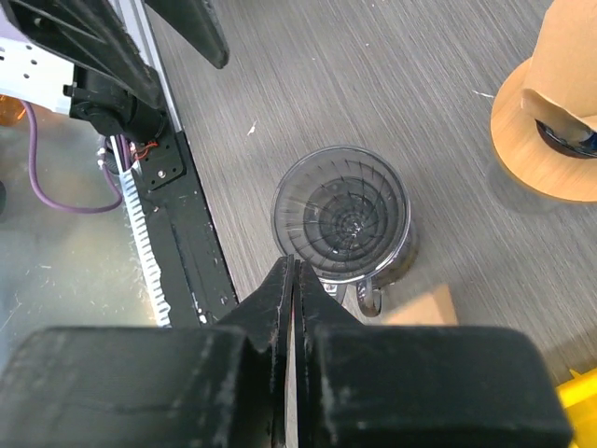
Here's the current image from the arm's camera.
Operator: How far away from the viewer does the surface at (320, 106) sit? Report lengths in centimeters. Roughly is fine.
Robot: Estimated at 48 centimeters.
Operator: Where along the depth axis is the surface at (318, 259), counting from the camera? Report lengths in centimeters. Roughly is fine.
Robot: About 29 centimeters from the camera.
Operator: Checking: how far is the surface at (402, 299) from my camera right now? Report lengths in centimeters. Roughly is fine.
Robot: 41 centimeters.
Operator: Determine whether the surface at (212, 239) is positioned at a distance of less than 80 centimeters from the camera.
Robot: Yep.
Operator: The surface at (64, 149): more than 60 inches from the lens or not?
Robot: Nope.
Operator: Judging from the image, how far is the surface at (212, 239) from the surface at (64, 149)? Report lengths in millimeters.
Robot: Looks like 345 millimeters.
